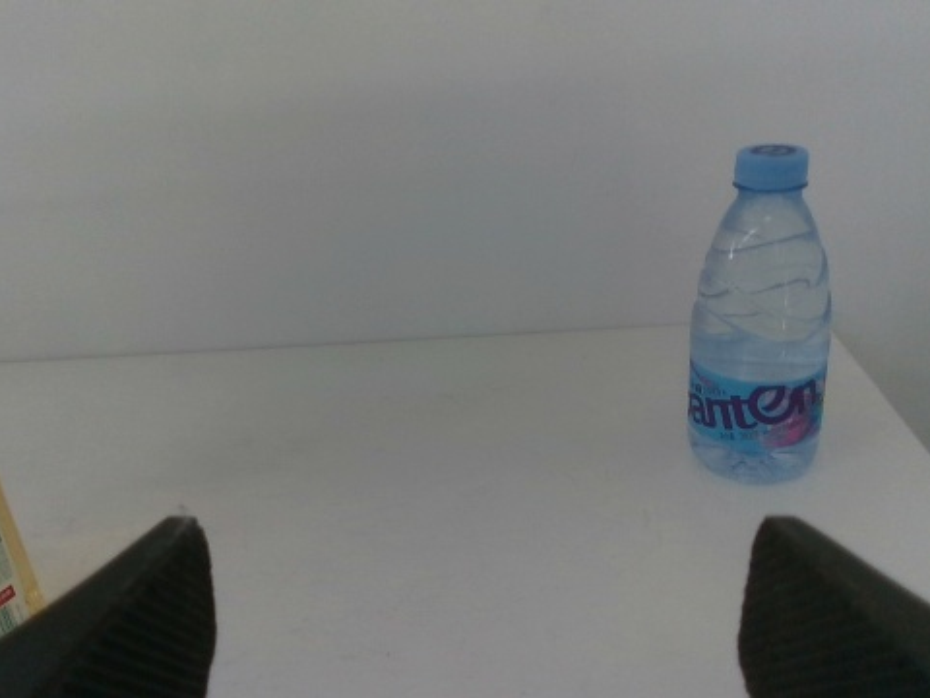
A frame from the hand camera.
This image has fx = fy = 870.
Measured along the approach axis, the fingertips are short of the bottle at column 762, row 318 by 298 millimetres.
The side-to-side move that centers the gripper on the bottle at column 762, row 318 is 150 millimetres right.
